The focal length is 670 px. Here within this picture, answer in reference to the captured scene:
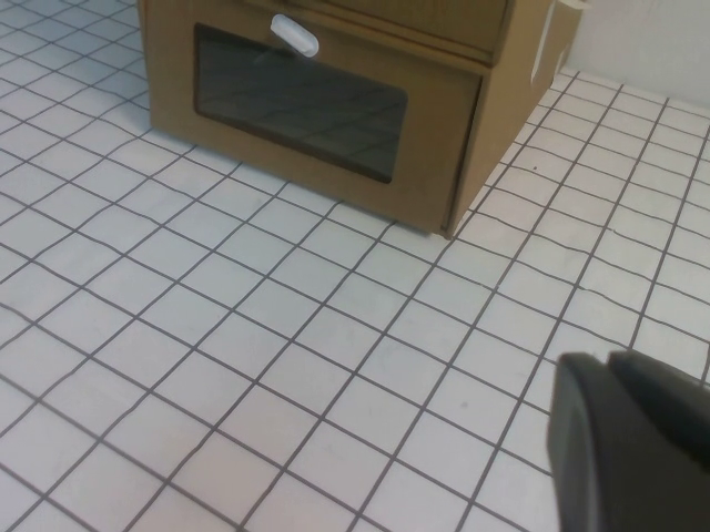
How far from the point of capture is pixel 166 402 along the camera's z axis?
40.1 centimetres

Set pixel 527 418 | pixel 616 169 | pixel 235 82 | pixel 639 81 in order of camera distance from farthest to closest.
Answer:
pixel 639 81 > pixel 616 169 > pixel 235 82 > pixel 527 418

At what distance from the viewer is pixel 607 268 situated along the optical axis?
515 millimetres

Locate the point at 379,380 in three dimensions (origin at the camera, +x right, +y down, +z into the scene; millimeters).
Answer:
(21, 68, 424)

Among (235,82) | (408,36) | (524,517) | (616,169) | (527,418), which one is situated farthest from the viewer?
(616,169)

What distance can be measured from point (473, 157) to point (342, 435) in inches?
8.48

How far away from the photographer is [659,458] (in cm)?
8.0

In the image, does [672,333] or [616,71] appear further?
[616,71]

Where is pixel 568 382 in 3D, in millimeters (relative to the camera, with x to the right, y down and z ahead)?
(36, 18, 108)

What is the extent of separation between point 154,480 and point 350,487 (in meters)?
0.106

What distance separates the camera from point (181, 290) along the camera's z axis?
46.8 cm

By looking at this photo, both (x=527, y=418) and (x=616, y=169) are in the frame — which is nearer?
(x=527, y=418)

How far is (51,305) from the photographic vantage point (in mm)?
450

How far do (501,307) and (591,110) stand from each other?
1.052 ft

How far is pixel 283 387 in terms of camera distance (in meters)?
0.415

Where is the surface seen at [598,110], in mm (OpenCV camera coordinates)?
(259, -168, 693)

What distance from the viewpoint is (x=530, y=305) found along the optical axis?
0.481m

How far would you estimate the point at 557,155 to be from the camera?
626 mm

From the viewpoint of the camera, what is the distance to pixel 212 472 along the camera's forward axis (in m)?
0.370

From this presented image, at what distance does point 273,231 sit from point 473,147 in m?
0.164

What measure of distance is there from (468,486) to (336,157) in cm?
27.1

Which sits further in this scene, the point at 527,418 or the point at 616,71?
the point at 616,71
